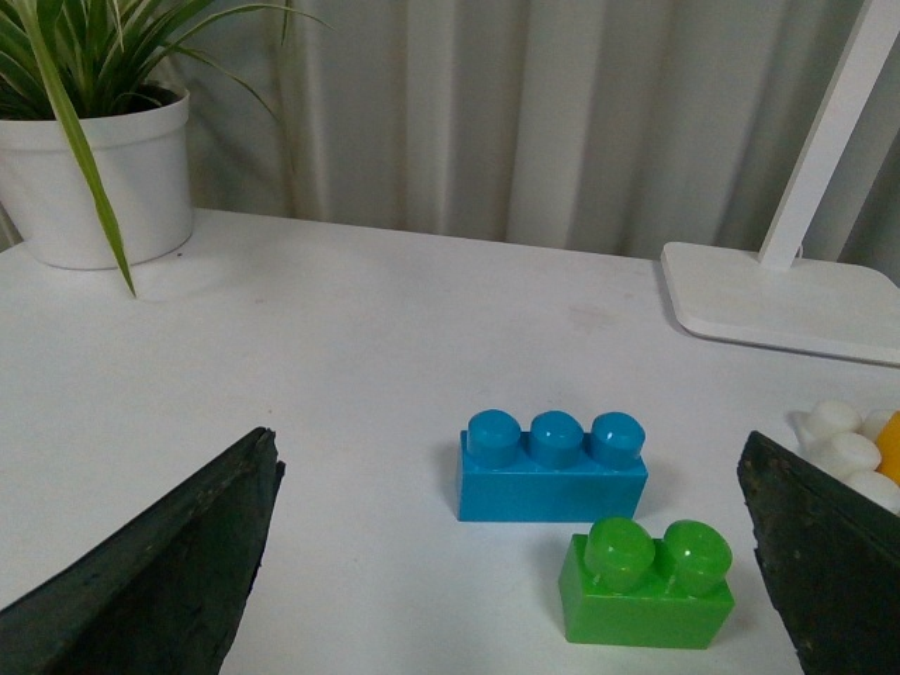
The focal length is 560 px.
The remaining forward travel before the fingers are even with the blue brick at 554,471 is 13.4 centimeters.
Depth aside, aligning with the blue brick at 554,471 needs a move of 4.3 centimeters to the right and 12.9 centimeters down.
Counting only the direction the gripper points, the yellow block is ahead of the jaw tips by 18.0 centimeters.
